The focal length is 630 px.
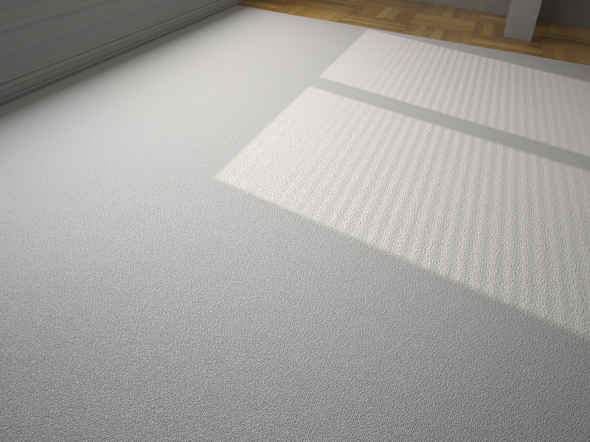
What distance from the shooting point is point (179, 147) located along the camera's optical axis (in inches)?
97.7

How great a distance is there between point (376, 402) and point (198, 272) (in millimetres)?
620

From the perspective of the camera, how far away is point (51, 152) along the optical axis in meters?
2.33

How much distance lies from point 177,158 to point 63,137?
48cm

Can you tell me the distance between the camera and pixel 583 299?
1898 millimetres

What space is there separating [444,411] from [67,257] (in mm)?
1081

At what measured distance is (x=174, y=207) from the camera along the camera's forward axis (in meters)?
2.09

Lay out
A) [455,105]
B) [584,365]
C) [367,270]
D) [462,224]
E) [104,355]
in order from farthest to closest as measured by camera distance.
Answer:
1. [455,105]
2. [462,224]
3. [367,270]
4. [584,365]
5. [104,355]

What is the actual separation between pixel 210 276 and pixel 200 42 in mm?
2429

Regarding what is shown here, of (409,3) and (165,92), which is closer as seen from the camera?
(165,92)

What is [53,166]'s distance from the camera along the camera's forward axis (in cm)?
224

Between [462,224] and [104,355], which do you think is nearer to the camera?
[104,355]

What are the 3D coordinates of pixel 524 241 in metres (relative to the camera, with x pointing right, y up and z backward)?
(0.77, -0.06, -2.15)

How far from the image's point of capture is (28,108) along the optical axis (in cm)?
266

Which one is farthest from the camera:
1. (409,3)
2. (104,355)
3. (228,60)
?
(409,3)

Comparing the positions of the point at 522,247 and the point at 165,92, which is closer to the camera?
the point at 522,247

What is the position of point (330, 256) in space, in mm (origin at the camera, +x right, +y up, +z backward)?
(108, -107, -1938)

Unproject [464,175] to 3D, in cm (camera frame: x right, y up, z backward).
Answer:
(68, 19, -254)

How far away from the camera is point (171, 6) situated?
12.6 feet

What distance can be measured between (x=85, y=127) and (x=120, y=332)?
1.27 m

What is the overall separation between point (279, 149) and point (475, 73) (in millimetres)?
1834

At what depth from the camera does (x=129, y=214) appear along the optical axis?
2.02 meters

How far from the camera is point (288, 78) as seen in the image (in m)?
3.38
